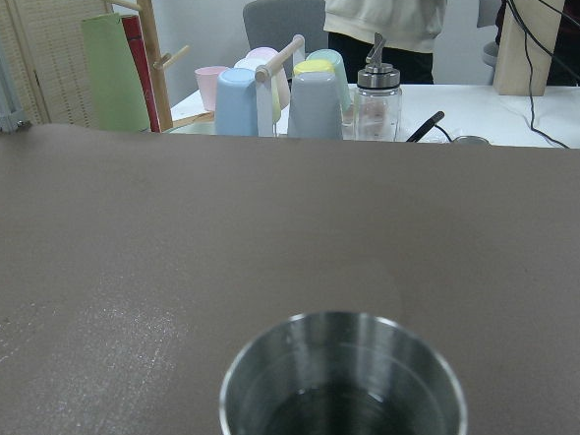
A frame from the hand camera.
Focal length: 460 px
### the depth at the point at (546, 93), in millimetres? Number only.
1037

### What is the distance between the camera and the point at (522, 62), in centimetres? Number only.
99.1

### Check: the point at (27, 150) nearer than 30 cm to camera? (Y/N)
N

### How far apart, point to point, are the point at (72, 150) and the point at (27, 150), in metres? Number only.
0.056

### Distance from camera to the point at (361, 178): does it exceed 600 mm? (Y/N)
N

